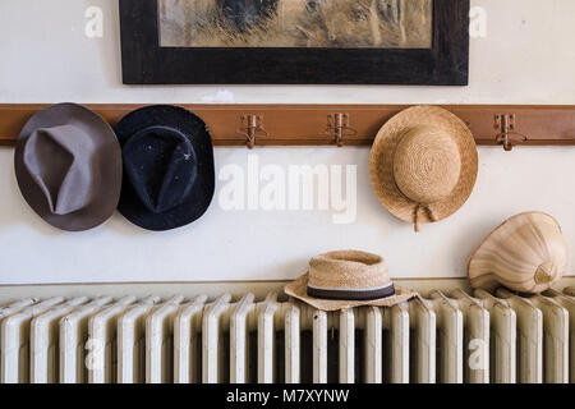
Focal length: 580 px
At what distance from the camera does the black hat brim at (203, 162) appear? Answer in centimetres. 146.6 centimetres.
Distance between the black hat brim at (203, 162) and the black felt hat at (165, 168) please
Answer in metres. 0.104 metres.
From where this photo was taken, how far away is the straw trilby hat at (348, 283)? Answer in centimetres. 134.5 centimetres.
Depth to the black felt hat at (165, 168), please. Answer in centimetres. 140.8 centimetres.
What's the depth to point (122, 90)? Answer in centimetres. 151.4 centimetres.
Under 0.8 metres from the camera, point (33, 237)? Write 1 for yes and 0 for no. 0
